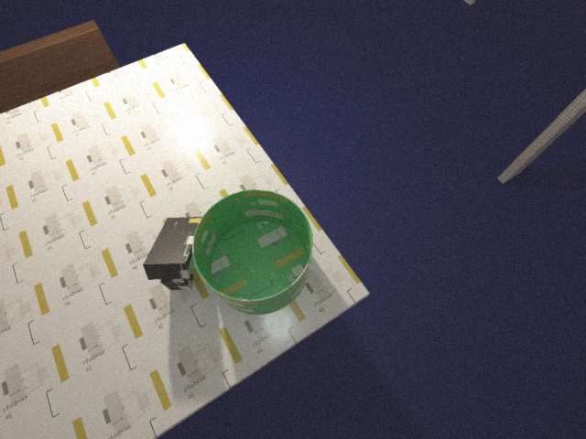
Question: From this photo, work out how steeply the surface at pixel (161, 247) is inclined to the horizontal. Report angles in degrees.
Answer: about 30 degrees

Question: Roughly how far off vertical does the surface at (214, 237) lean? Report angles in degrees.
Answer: about 1 degree

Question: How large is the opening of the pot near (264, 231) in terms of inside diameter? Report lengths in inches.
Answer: about 9.3 inches

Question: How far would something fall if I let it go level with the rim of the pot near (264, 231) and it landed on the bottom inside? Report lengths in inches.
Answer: about 5.8 inches

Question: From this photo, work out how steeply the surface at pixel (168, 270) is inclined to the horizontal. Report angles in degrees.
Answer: about 60 degrees

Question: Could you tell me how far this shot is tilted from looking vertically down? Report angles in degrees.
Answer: about 26 degrees

